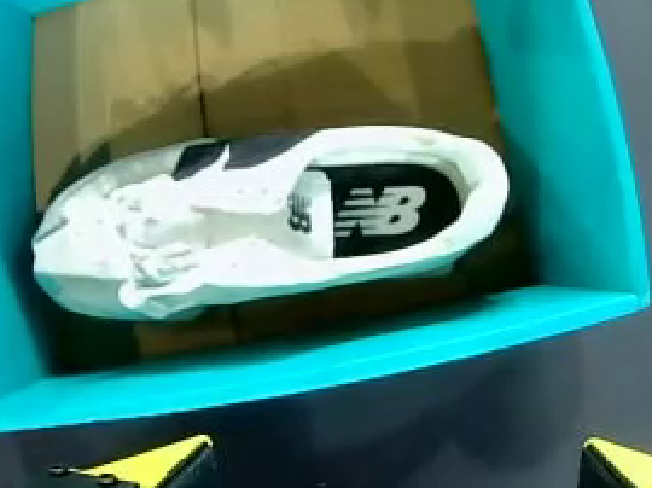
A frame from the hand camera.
Where along the depth axis is the spot at 462,240, counting from the camera? 24.1cm
How far is the spot at 76,223 from where the picture was taken? 27.3cm
Guess how far the spot at 409,457 is from the lens. 34.3cm
Guess how far the spot at 27,380 is from the lens. 29.2cm
Distance of the spot at 315,54 from the lens? 34.9cm
Camera-to-spot at 105,37 range? 34.8cm
